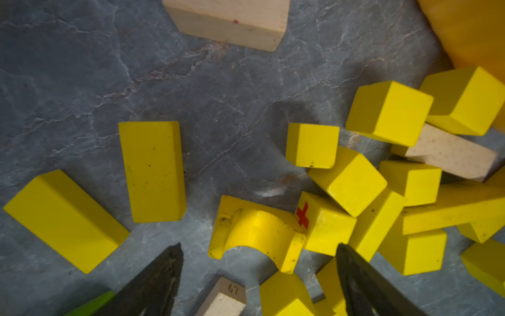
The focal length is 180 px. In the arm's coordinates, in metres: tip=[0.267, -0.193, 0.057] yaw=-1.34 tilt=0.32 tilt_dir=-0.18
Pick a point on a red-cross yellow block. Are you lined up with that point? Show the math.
Red-cross yellow block: at (327, 224)
Spot straight below the gripper: (249, 225)
Gap right in the picture ≈ 0.048 m
Gap up in the picture ≈ 0.006 m
Picture right, in the arm's axes = (cos(yaw), sin(yaw)) = (cos(-1.34), sin(-1.34)) = (0.229, -0.973)
Picture up, in the arm's axes = (-sin(yaw), cos(yaw)) = (0.973, 0.229)
Move = gap right * picture right + gap up * picture up = 0.048 * (0.229, -0.973) + 0.006 * (0.973, 0.229) = (0.017, -0.045) m
New position = tip + move = (0.267, -0.193) + (0.017, -0.045) = (0.284, -0.238) m
Length of the move = sqrt(0.017^2 + (-0.045)^2) = 0.048 m
Lined up (within 0.02 m)? 0.048 >= 0.02, so no
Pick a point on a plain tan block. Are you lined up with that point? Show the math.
Plain tan block: at (246, 23)
Spot straight below the gripper: (249, 225)
Gap right in the picture ≈ -0.003 m
Gap up in the picture ≈ 0.111 m
Picture right, in the arm's axes = (cos(yaw), sin(yaw)) = (cos(-1.34), sin(-1.34)) = (0.229, -0.973)
Picture up, in the arm's axes = (-sin(yaw), cos(yaw)) = (0.973, 0.229)
Move = gap right * picture right + gap up * picture up = -0.003 * (0.229, -0.973) + 0.111 * (0.973, 0.229) = (0.107, 0.028) m
New position = tip + move = (0.267, -0.193) + (0.107, 0.028) = (0.374, -0.165) m
Length of the move = sqrt(0.107^2 + 0.028^2) = 0.111 m
Lined up (within 0.02 m)? 0.111 >= 0.02, so no
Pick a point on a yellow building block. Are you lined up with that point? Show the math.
Yellow building block: at (53, 207)
Spot straight below the gripper: (249, 225)
Gap right in the picture ≈ -0.120 m
Gap up in the picture ≈ 0.019 m
Picture right, in the arm's axes = (cos(yaw), sin(yaw)) = (cos(-1.34), sin(-1.34)) = (0.229, -0.973)
Picture up, in the arm's axes = (-sin(yaw), cos(yaw)) = (0.973, 0.229)
Move = gap right * picture right + gap up * picture up = -0.120 * (0.229, -0.973) + 0.019 * (0.973, 0.229) = (-0.009, 0.121) m
New position = tip + move = (0.267, -0.193) + (-0.009, 0.121) = (0.258, -0.072) m
Length of the move = sqrt((-0.009)^2 + 0.121^2) = 0.121 m
Lined up (within 0.02 m)? 0.121 >= 0.02, so no
